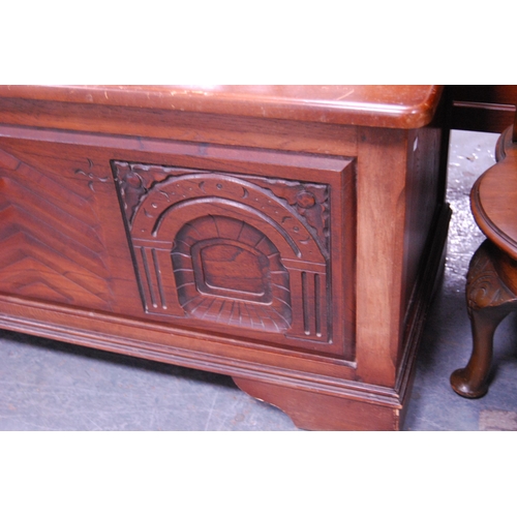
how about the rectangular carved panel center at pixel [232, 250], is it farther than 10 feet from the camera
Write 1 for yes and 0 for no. 0
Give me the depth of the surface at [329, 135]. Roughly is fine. Roughly 5 feet from the viewpoint.
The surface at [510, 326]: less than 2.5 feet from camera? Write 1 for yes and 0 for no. 0
